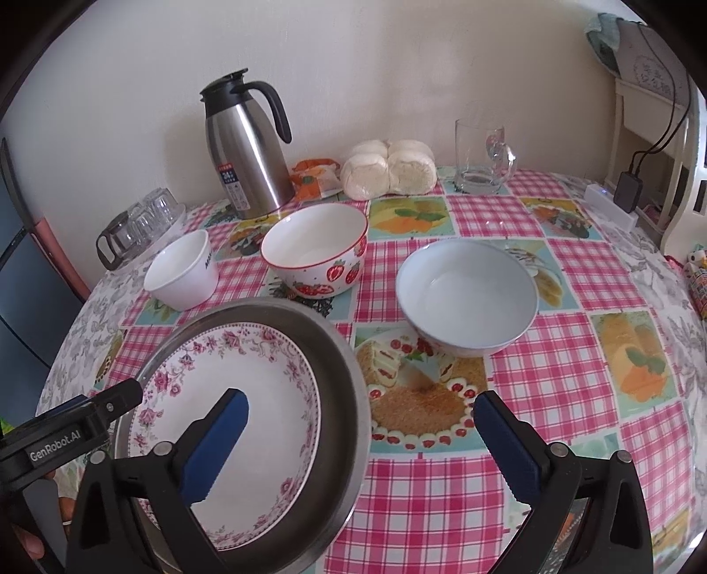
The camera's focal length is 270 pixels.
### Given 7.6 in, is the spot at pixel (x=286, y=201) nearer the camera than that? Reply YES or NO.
NO

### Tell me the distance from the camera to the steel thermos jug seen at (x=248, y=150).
The camera is 14.4 in from the steel thermos jug seen at (x=248, y=150).

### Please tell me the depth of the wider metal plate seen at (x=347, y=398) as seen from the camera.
Approximately 5.9 in.

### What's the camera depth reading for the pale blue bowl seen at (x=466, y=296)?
I'd estimate 8.8 in.

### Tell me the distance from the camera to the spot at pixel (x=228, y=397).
It's roughly 3.7 in from the lens.

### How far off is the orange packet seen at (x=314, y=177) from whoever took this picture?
I'd estimate 16.4 in.

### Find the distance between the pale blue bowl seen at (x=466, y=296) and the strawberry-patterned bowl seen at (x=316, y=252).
The distance is about 7.4 in.

